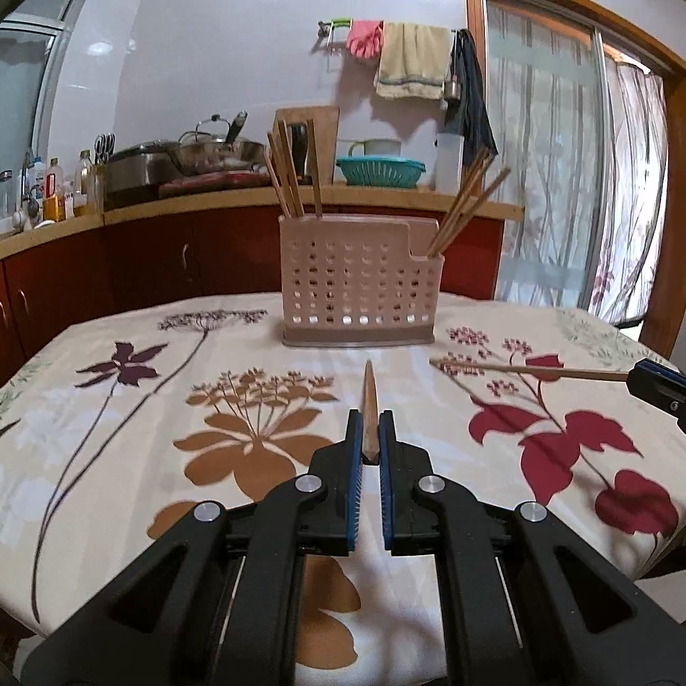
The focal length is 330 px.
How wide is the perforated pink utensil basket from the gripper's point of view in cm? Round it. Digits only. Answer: 18
